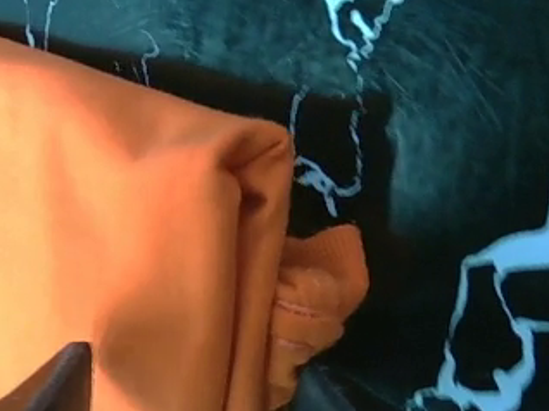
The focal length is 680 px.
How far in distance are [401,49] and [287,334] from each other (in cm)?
5.6

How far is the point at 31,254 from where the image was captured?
0.494ft

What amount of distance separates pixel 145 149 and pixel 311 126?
3.4cm

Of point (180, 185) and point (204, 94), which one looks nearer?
point (180, 185)

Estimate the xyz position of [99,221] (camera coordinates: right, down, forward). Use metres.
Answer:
(-0.036, 0.003, 0.137)

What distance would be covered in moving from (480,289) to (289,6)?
0.065 m

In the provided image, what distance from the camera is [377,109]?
5.21 inches

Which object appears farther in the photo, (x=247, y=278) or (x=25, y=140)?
(x=25, y=140)

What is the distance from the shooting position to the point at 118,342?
0.139 metres

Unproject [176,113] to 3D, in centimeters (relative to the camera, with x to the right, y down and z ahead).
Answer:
(-1.9, -1.8, 13.3)

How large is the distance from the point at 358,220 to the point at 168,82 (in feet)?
0.176

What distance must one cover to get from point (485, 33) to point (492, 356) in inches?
2.30

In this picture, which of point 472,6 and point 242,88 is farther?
point 242,88

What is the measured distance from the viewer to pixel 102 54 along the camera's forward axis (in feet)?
0.531

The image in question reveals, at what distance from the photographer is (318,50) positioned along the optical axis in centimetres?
13.6

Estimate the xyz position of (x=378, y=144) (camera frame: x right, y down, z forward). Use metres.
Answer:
(0.019, -0.011, 0.133)

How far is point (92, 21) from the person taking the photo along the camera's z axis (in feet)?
0.530

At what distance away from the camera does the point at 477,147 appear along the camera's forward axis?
0.125m

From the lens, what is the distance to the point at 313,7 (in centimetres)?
13.4

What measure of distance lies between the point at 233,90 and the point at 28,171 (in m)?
0.048

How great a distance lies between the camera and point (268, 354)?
0.423 feet
